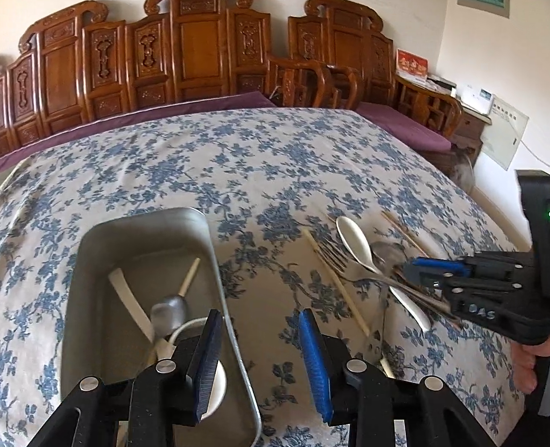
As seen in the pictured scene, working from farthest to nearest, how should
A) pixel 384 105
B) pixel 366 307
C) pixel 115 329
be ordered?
1. pixel 384 105
2. pixel 366 307
3. pixel 115 329

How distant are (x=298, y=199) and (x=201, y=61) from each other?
1094 millimetres

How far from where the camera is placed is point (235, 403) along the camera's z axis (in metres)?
0.157

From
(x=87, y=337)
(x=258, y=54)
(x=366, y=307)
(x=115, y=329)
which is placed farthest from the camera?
(x=258, y=54)

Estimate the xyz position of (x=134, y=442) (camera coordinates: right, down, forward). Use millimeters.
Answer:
(-33, 51, 39)

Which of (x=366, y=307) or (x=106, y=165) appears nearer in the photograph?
(x=366, y=307)

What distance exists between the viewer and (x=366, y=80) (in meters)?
1.340

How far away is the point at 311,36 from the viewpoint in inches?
45.46

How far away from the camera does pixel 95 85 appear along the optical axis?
90.6 centimetres

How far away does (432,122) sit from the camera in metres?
1.187

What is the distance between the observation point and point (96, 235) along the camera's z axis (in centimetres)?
20.5

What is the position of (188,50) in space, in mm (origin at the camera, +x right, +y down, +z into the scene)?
(-394, -841, 1005)

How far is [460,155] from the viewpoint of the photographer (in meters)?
1.392

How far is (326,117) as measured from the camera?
65.9 cm

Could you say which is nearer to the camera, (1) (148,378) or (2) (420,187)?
(1) (148,378)

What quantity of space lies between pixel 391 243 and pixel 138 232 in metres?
0.287

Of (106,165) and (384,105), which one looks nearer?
(106,165)

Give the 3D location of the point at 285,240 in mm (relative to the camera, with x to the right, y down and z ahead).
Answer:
(11, 18, 291)

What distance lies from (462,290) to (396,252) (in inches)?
5.65

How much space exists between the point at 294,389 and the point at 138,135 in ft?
1.860

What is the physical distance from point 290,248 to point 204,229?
0.095 metres

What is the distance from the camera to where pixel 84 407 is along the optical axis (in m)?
0.046

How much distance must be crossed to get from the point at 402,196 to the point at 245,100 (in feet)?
3.079
